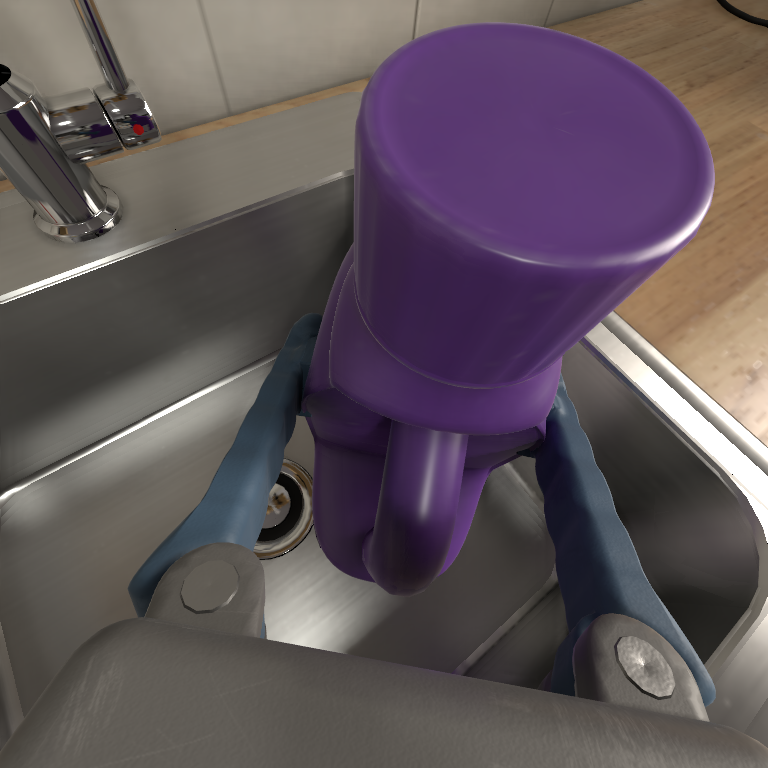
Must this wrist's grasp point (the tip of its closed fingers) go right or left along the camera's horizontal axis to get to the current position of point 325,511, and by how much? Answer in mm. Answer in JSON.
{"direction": "left", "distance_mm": 47}

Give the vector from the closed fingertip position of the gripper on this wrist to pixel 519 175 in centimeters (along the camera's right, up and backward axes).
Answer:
(0.2, 2.1, 12.2)

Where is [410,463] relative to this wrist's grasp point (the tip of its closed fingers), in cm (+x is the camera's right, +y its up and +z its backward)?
(-1.0, -3.0, 7.2)

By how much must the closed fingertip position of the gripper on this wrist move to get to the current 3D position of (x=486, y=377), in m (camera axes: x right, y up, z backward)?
(0.004, -0.007, 0.097)

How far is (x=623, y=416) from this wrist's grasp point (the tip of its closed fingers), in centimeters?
16.0

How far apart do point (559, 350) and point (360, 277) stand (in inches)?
1.68

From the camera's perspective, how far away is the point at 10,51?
233mm

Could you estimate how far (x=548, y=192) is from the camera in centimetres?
5.3

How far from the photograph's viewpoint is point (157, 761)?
4.0cm

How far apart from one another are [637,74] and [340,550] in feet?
0.637

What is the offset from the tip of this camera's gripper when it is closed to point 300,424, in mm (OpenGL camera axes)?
(-103, -50, -211)

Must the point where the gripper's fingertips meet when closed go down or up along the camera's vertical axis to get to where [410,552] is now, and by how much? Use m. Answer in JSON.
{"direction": "down", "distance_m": 0.054}

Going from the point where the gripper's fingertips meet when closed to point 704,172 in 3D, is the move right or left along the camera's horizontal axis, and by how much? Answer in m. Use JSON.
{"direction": "right", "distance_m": 0.031}

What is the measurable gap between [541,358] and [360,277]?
40mm

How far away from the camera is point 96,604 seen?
1.005 feet

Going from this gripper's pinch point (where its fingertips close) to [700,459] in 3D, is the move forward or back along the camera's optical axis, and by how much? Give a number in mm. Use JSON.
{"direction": "forward", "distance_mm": 42}

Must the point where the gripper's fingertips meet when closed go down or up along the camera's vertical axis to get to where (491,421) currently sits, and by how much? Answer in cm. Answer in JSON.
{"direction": "down", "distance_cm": 1.8}

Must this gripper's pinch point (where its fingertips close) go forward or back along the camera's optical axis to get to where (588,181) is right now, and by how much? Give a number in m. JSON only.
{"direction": "back", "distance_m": 0.121}

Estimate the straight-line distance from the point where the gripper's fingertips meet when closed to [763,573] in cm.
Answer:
20.4

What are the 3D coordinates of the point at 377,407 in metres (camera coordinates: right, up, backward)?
(-0.002, -0.006, -0.100)
